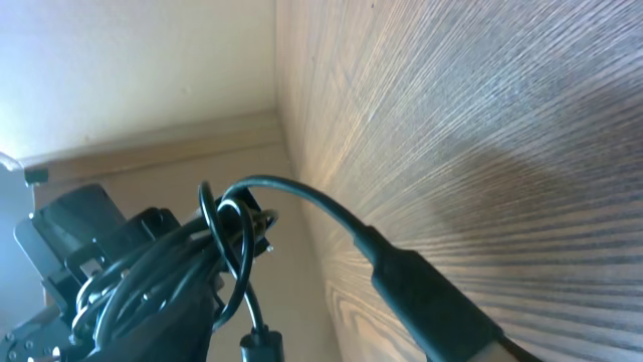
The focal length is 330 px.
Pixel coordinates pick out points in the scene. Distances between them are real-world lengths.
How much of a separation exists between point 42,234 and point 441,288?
315 millimetres

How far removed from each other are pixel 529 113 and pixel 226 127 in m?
0.945

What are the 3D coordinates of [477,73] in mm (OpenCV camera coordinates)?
(84, -56, 171)

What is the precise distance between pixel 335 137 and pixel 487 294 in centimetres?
29.8

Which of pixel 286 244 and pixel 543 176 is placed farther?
pixel 286 244

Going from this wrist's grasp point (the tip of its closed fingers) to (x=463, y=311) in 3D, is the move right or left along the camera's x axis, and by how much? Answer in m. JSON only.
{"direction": "right", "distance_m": 0.034}

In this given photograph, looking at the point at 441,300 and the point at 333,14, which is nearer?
the point at 441,300

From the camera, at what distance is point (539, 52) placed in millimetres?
134

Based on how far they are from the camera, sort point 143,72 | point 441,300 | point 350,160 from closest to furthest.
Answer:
point 441,300 → point 350,160 → point 143,72

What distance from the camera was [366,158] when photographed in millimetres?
357

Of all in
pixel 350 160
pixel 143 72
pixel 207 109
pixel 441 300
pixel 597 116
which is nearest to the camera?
pixel 441 300

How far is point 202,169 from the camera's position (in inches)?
38.62

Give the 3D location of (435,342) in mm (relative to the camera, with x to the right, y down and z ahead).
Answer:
(29, 40, 81)

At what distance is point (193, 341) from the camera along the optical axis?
0.081 m

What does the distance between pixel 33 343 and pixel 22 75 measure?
2.184 ft

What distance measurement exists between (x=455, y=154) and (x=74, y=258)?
0.828 ft

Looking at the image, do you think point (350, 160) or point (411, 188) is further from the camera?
point (350, 160)

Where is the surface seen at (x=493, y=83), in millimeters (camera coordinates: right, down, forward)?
(88, -48, 162)

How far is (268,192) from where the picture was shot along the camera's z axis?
969 mm

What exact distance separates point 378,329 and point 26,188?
42.13 inches

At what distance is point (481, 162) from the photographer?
183 mm

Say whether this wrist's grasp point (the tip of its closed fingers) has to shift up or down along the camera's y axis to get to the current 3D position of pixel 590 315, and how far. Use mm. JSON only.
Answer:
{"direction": "down", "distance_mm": 23}

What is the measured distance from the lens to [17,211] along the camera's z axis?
923 mm

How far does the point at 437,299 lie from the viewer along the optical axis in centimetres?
8.4

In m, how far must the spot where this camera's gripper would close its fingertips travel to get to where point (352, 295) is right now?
0.515

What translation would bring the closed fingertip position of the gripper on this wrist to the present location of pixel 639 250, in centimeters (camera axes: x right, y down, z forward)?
(11.5, -1.0, 2.0)

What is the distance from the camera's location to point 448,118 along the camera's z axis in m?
0.202
